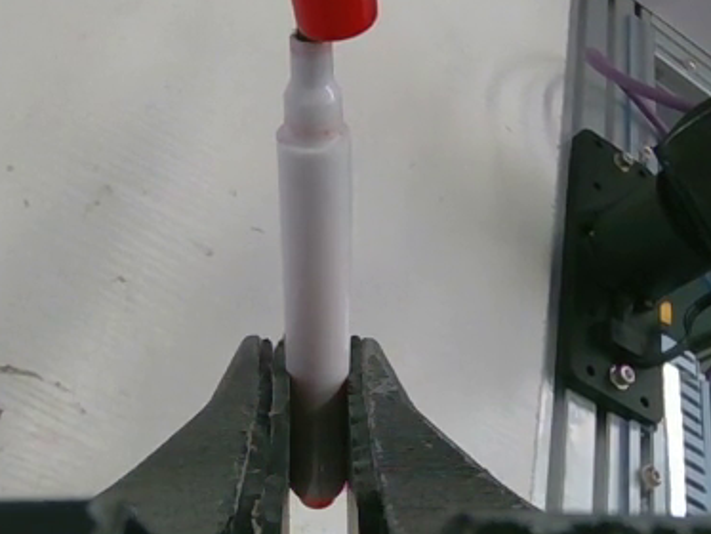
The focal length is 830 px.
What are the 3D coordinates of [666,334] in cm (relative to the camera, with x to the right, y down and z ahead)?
(18.5, 4.0, 49.9)

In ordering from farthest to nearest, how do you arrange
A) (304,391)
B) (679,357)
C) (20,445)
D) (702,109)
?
1. (679,357)
2. (702,109)
3. (20,445)
4. (304,391)

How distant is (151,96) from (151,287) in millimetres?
98

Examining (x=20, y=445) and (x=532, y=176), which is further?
(x=532, y=176)

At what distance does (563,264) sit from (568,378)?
7.6cm

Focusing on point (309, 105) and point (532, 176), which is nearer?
point (309, 105)

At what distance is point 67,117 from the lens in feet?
1.141

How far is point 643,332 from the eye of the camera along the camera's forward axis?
47.9cm

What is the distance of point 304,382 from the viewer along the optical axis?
0.114 meters

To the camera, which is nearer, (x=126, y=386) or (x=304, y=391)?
(x=304, y=391)

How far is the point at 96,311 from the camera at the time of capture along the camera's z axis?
1.034 feet

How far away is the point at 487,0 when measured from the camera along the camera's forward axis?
57.3 centimetres

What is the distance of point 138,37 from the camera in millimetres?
390

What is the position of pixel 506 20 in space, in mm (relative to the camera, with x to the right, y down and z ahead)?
(104, -171, 573)

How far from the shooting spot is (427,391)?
1.266 ft

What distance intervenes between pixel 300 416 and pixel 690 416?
42.3 cm

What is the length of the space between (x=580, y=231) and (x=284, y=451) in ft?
1.366

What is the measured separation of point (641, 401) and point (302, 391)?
0.386 meters

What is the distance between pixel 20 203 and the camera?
318 millimetres

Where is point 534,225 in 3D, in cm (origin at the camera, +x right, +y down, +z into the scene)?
(10.4, -2.4, 48.6)

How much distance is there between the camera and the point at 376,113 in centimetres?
45.6

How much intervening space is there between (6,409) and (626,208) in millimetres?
342

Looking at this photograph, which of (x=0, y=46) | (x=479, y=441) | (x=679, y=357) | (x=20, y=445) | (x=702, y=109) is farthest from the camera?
(x=679, y=357)
